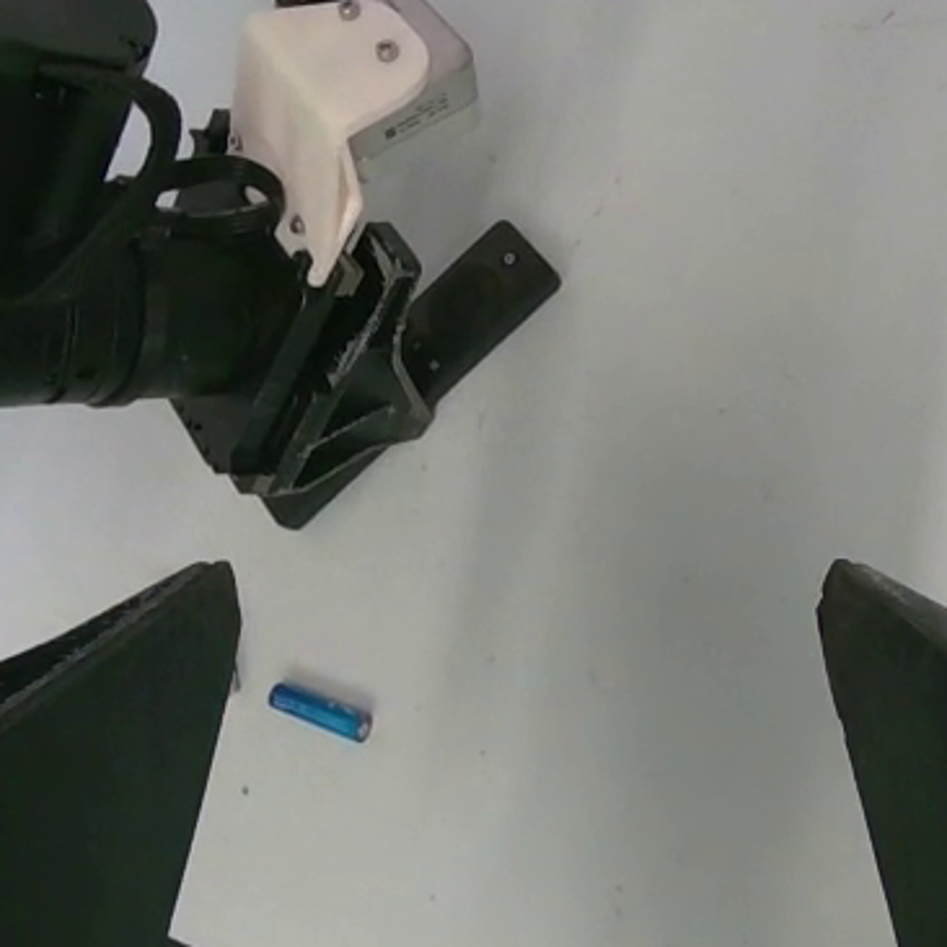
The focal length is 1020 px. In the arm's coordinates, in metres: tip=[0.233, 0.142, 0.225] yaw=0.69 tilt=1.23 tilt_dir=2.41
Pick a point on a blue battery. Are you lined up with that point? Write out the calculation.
Blue battery: pixel (296, 699)
Going straight down, the gripper lands at: (781, 700)
Offset right in the picture ≈ -0.184 m
Offset up in the picture ≈ 0.005 m
Picture right, in the arm's axes = (cos(yaw), sin(yaw)) = (cos(0.69), sin(0.69)) = (0.771, 0.637)
Picture up, in the arm's axes = (-sin(yaw), cos(yaw)) = (-0.637, 0.771)
Move = offset right × picture right + offset up × picture up = -0.184 × (0.771, 0.637) + 0.005 × (-0.637, 0.771) = (-0.145, -0.113) m
New position = tip + move = (0.233, 0.142) + (-0.145, -0.113) = (0.088, 0.029) m
Distance to move = √((-0.145)² + (-0.113)²) = 0.184 m
Lined up (within 0.02 m)? 0.184 ≥ 0.02, so no
